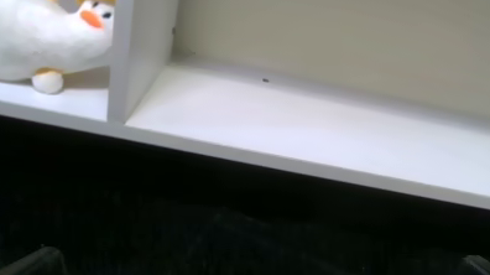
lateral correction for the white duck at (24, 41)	left
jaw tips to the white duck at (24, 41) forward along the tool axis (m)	0.207
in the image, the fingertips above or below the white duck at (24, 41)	below
